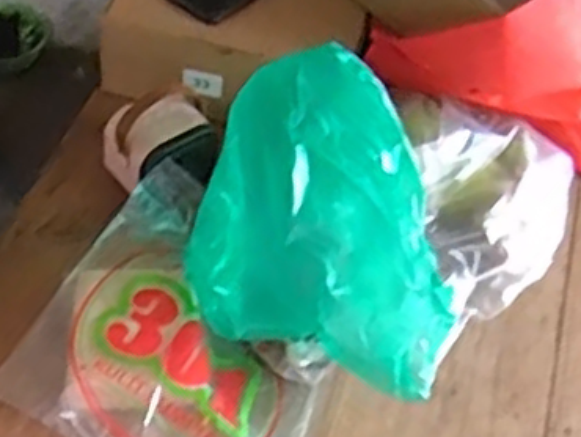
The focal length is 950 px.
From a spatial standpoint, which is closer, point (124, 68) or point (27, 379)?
point (27, 379)

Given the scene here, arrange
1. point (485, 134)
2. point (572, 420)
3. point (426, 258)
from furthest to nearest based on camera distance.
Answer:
point (485, 134) → point (572, 420) → point (426, 258)

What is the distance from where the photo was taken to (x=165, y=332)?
0.797m

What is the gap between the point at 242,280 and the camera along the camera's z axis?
784 mm

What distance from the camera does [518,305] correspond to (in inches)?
36.47

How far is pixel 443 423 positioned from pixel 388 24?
39.8 cm

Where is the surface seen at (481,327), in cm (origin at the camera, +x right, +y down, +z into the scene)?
(17.5, 10.0, 90.4)

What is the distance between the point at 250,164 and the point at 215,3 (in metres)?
0.286

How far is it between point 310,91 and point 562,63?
26.5 cm

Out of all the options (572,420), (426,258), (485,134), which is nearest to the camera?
(426,258)

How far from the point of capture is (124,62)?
0.996 meters

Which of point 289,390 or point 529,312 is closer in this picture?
point 289,390

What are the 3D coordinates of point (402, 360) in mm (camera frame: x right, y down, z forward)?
(89, 113, 781)

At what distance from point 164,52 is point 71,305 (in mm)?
312

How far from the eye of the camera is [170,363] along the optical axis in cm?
77.9

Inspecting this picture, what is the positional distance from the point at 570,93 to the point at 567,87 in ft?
0.035

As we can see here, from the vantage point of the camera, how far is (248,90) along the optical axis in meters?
0.766

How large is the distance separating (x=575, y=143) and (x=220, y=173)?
0.417 metres

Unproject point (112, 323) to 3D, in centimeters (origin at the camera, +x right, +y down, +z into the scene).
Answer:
(-14.9, 8.8, 79.5)

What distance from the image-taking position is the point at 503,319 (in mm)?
913

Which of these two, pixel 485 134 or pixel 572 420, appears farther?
pixel 485 134

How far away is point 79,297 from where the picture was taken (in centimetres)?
80.8

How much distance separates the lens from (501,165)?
93.1 cm
